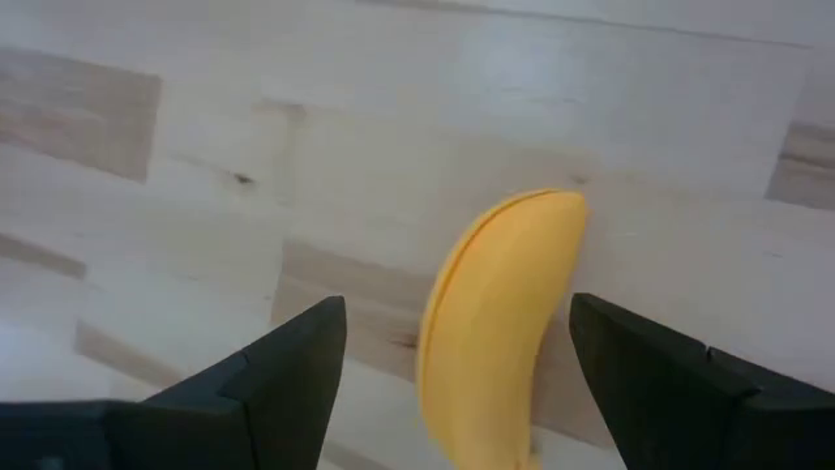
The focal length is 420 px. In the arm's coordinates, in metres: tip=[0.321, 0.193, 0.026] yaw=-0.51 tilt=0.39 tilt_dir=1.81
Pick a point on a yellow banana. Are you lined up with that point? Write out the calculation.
Yellow banana: pixel (502, 325)
Where the gripper would land: (464, 301)
Gap right in the picture ≈ 0.010 m
Gap up in the picture ≈ -0.007 m
Picture right, in the arm's axes = (cos(yaw), sin(yaw)) = (cos(-0.51), sin(-0.51)) = (0.873, -0.488)
Picture up, in the arm's axes = (-sin(yaw), cos(yaw)) = (0.488, 0.873)
Move = gap right * picture right + gap up * picture up = 0.010 * (0.873, -0.488) + (-0.007) * (0.488, 0.873) = (0.005, -0.011) m
New position = tip + move = (0.321, 0.193) + (0.005, -0.011) = (0.326, 0.182) m
Distance to move = sqrt(0.005^2 + (-0.011)^2) = 0.012 m
Lined up (within 0.02 m)? 0.012 < 0.02, so yes
